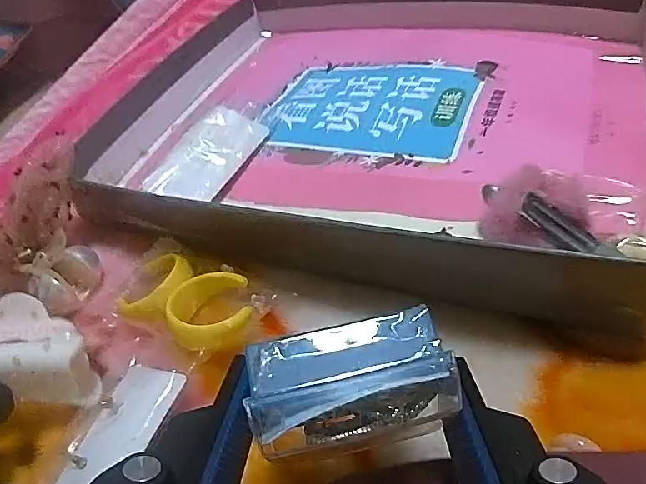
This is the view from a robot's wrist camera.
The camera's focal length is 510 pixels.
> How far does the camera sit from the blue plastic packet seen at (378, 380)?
9.8 centimeters or so.
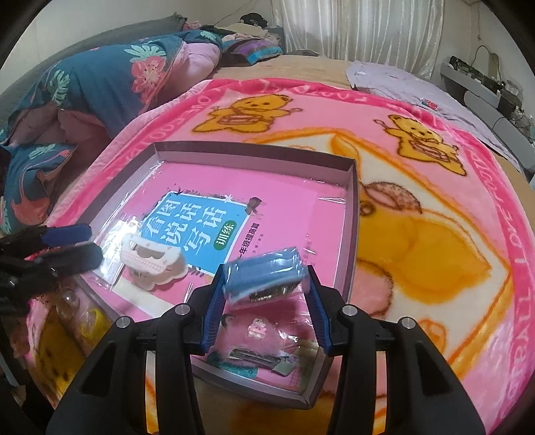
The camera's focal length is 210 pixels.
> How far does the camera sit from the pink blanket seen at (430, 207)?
19.9 centimeters or so.
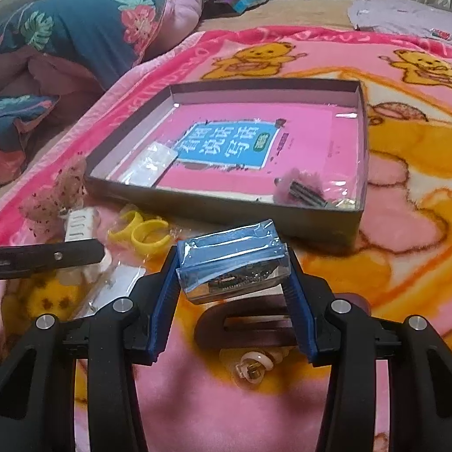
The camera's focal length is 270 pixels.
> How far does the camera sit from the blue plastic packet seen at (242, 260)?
9.8 centimeters or so.
